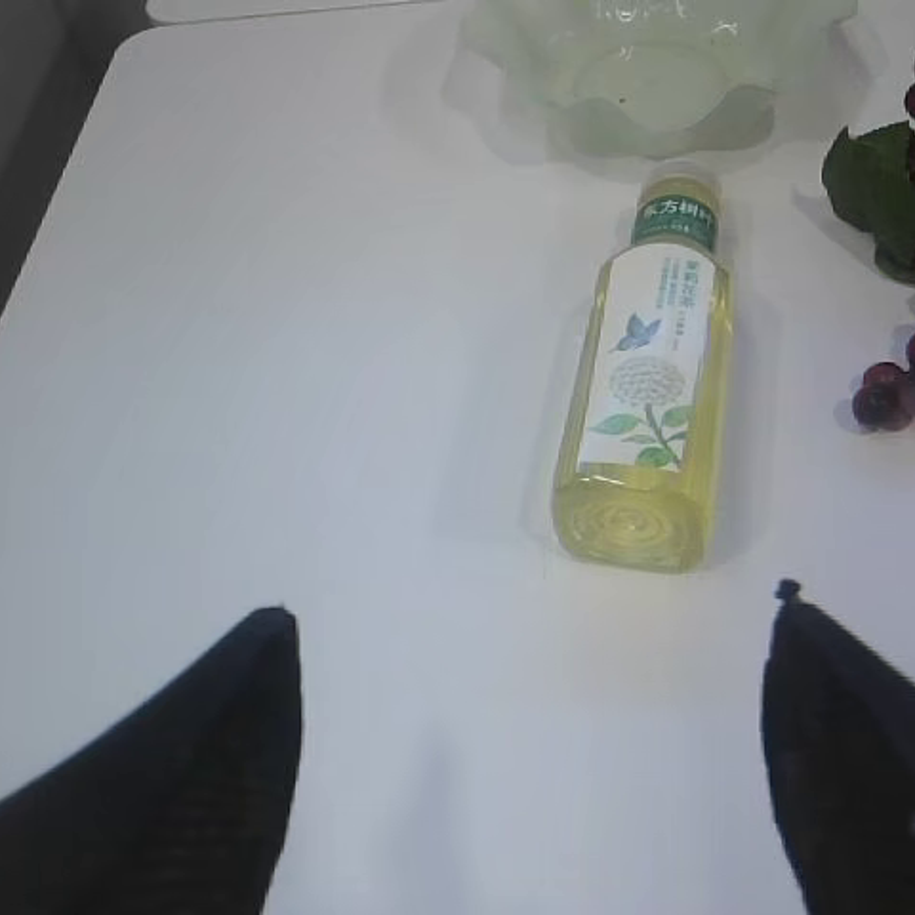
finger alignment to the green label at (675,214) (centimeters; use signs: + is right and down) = 7, -1
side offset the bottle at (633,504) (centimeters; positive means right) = 4
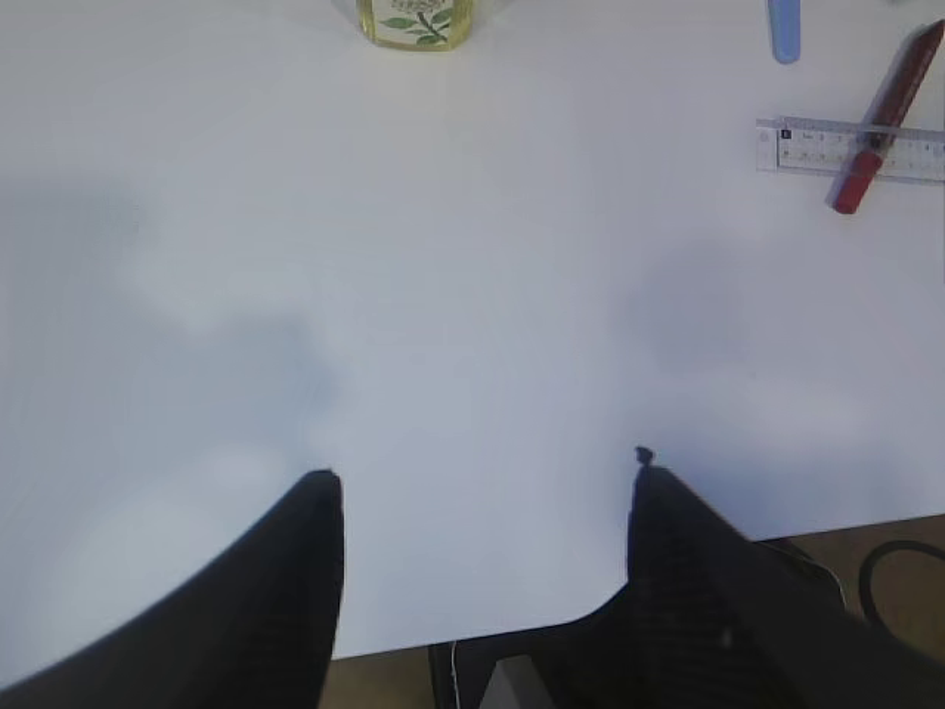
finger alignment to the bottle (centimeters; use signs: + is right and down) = -3, -8
